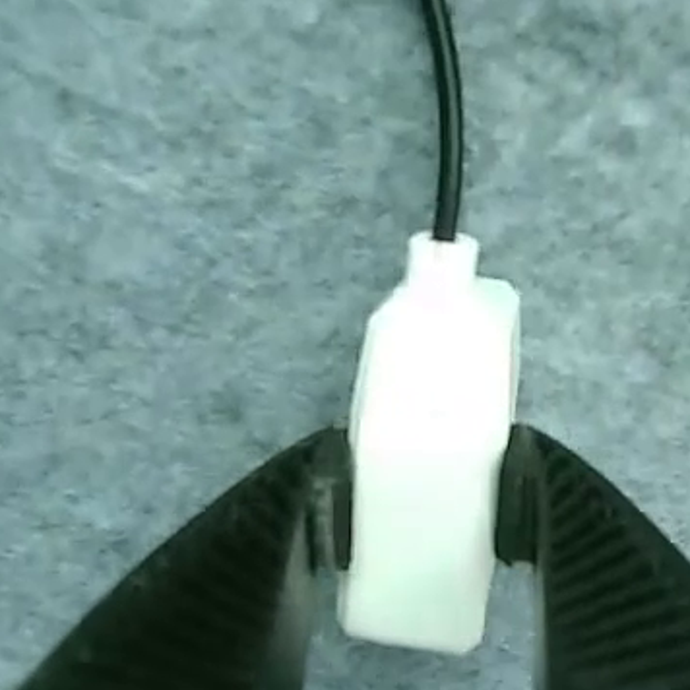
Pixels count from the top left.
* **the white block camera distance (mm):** 120
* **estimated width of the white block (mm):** 22
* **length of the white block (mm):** 56
